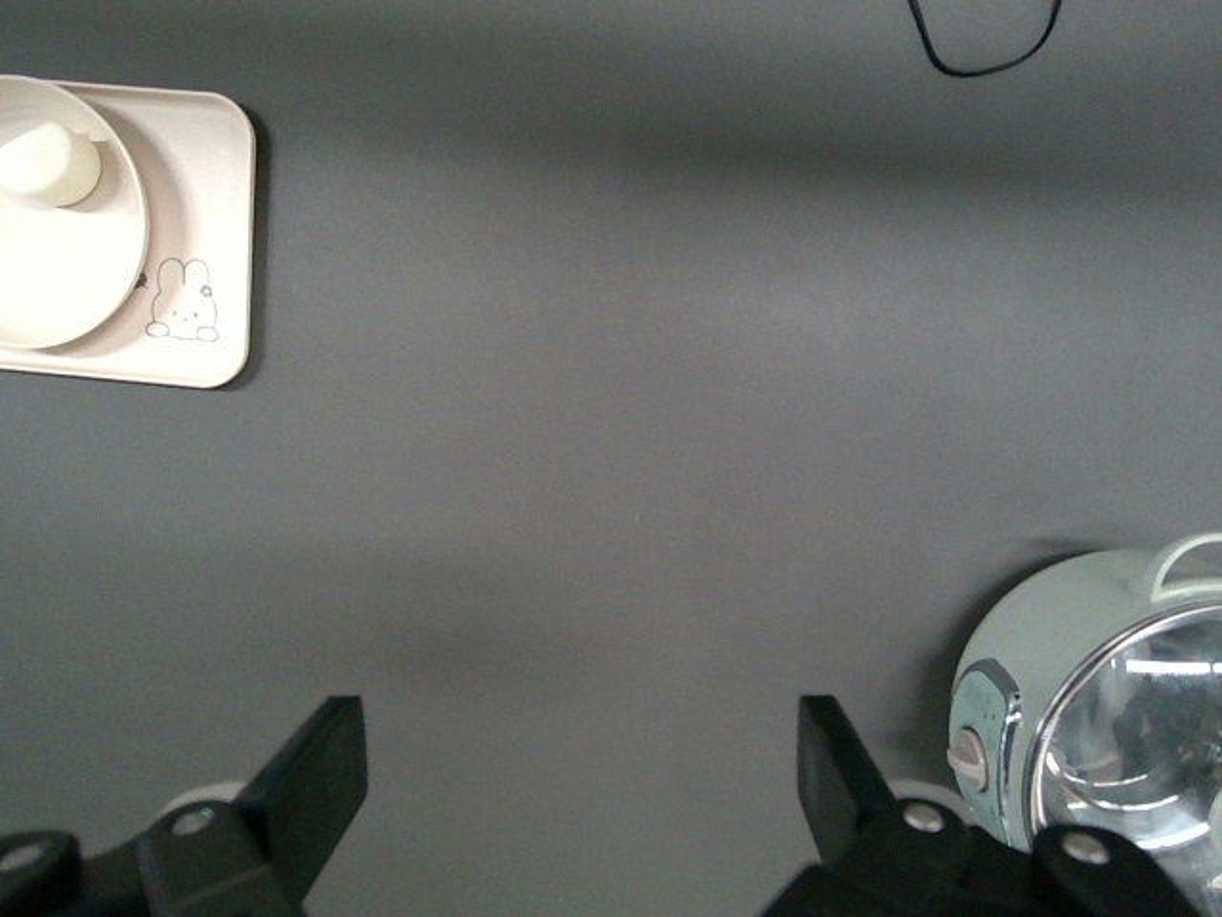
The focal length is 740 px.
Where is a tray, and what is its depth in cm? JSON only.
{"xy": [201, 230], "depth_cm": 56.9}
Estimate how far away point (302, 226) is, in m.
0.566
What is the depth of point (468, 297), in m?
0.564
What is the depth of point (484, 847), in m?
0.616
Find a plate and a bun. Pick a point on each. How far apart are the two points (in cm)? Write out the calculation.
Plate: pixel (79, 289), depth ≈ 57.7 cm
Bun: pixel (46, 163), depth ≈ 52.7 cm
Gap across the image ≈ 8.0 cm
Depth gap = 57.7 - 52.7 = 5.0 cm
Straight-line distance = √(gap across the image² + depth gap²) = √(8.0² + 5.0²) = 9.4 cm
